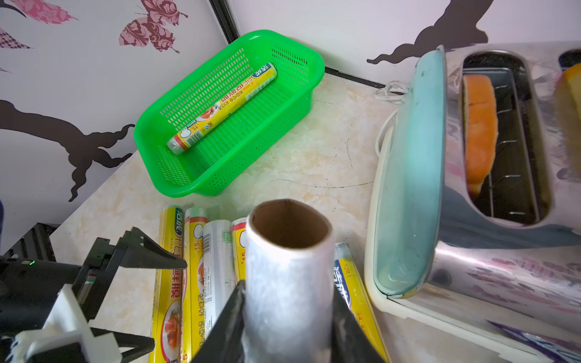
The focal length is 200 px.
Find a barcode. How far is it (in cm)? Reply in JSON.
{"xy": [196, 136], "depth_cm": 47.3}
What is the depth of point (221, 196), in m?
0.414
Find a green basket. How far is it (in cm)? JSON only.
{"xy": [216, 149], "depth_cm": 47.1}
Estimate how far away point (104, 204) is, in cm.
48.8
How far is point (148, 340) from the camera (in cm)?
25.4
